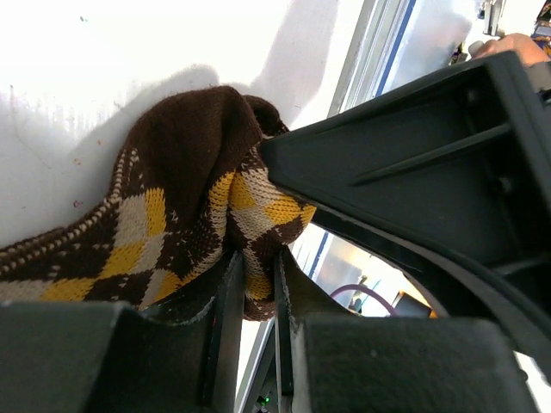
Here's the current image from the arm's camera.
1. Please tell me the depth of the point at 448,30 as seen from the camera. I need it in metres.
0.417 m
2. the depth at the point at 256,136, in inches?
4.8 in
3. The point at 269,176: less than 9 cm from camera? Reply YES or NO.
NO
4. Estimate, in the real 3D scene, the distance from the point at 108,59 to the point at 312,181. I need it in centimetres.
6.8 cm
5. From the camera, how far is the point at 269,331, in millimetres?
312 mm
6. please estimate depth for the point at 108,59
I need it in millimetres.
80 mm
